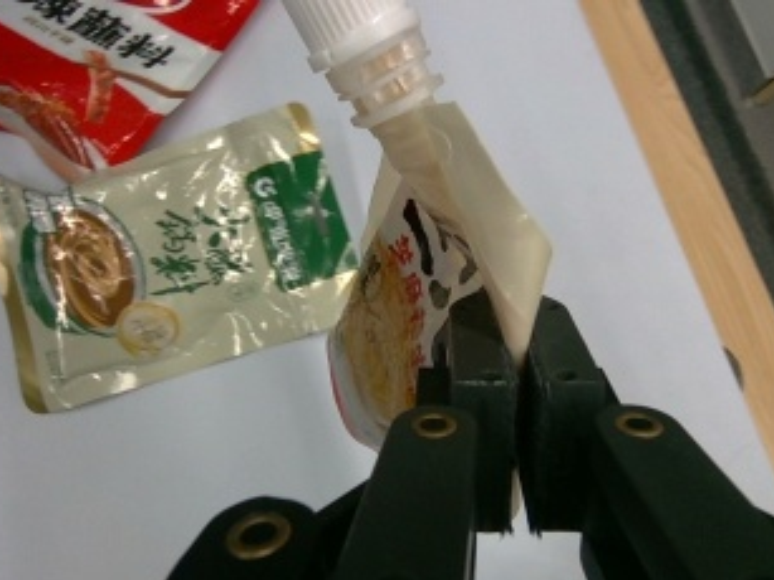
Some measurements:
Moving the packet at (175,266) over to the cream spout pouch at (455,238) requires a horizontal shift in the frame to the right.
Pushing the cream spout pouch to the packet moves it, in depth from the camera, farther
